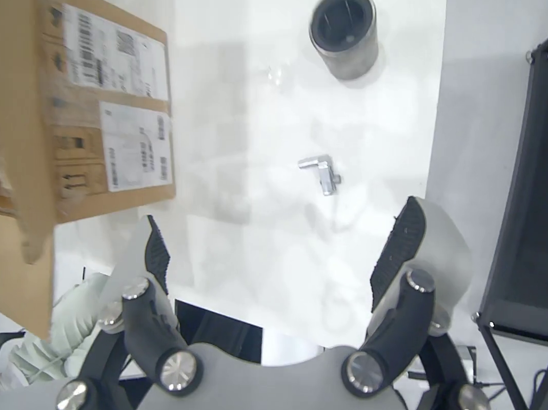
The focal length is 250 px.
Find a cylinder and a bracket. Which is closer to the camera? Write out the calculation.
Cylinder: pixel (343, 35), depth ≈ 19.7 cm
Bracket: pixel (321, 171), depth ≈ 25.8 cm
Compare the depths: 19.7 < 25.8
Closer to the camera: cylinder
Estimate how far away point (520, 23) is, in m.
0.603
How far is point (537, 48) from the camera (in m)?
0.560
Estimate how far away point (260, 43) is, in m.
0.279
